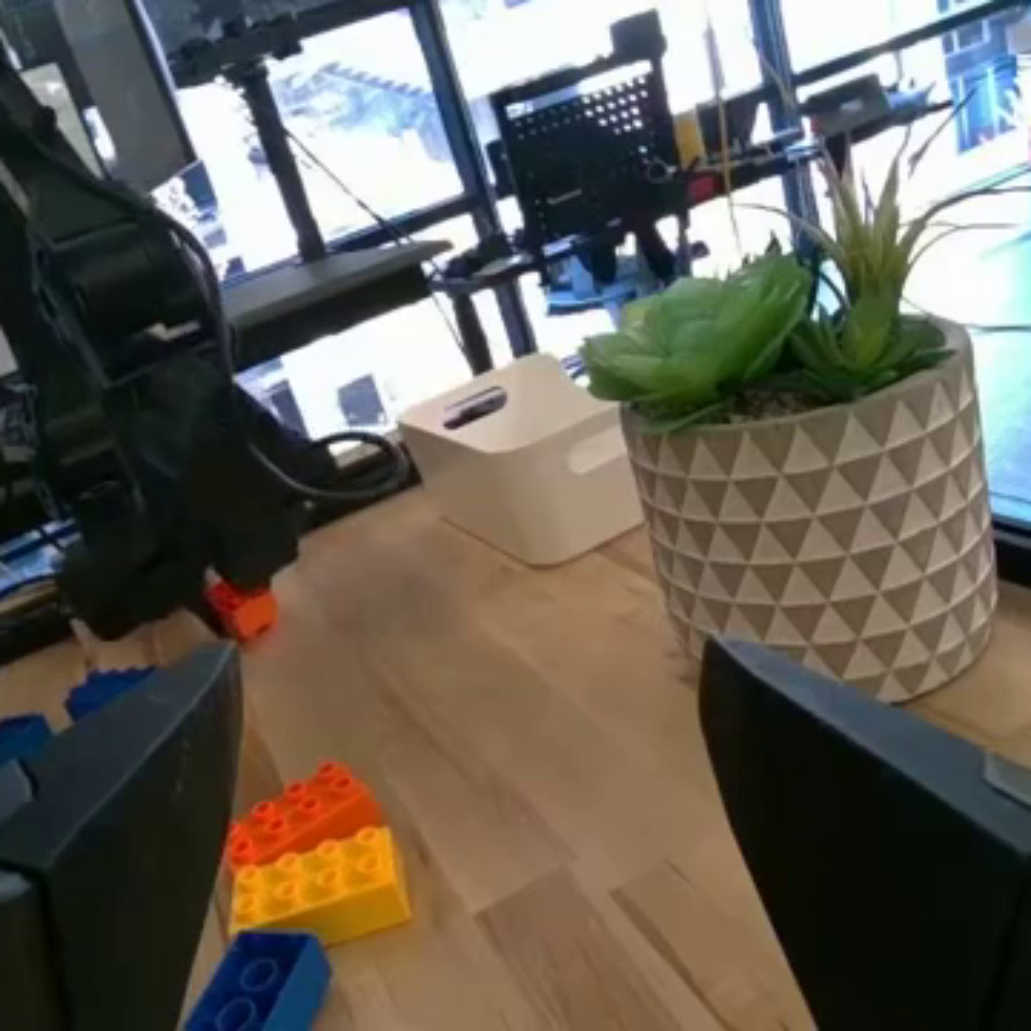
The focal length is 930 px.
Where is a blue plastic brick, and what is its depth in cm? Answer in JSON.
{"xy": [264, 960], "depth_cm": 31.4}
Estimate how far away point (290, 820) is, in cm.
38.5
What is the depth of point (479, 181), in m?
3.582
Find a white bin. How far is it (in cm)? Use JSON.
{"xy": [568, 491], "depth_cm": 54.8}
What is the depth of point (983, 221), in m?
3.618
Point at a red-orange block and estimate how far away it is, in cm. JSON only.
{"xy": [327, 806], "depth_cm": 38.5}
